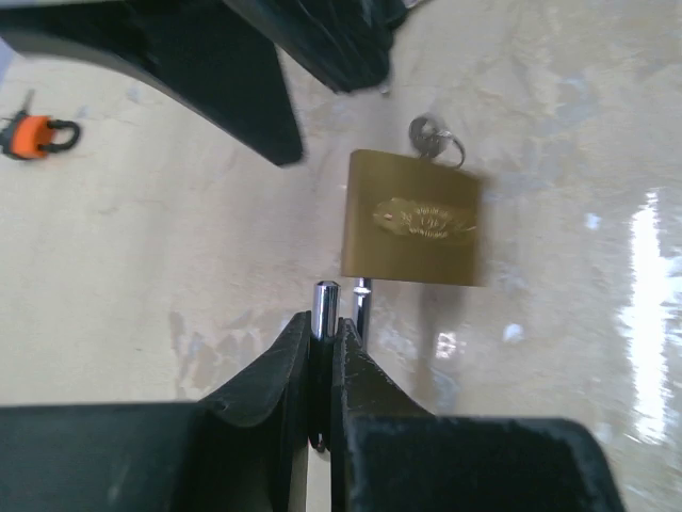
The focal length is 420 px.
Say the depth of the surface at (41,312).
approximately 35.5 cm
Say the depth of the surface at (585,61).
approximately 23.7 cm
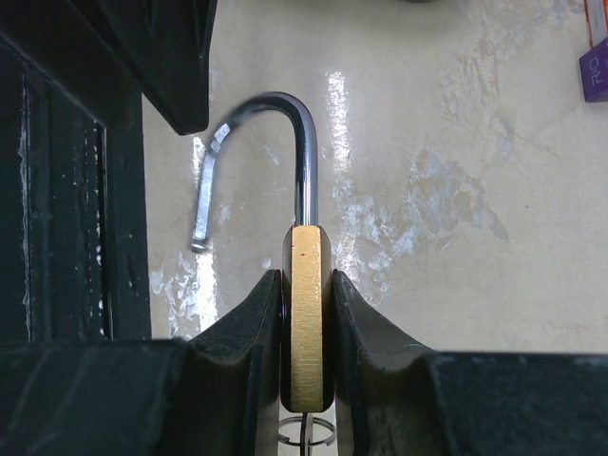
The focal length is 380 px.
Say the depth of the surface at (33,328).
approximately 32.4 cm
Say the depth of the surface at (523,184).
approximately 35.9 cm
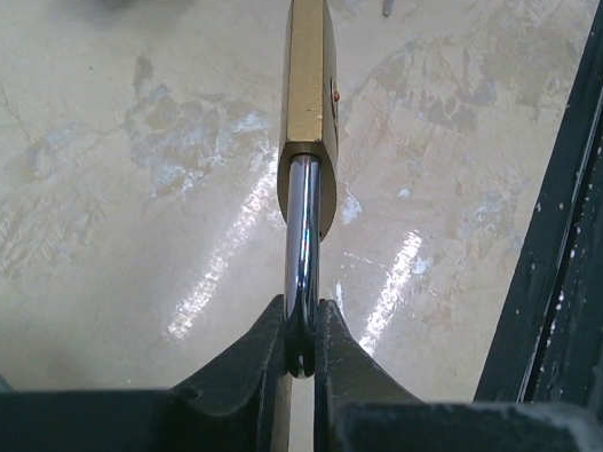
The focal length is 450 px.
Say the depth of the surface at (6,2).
approximately 34.6 cm
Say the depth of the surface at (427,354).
approximately 31.2 cm
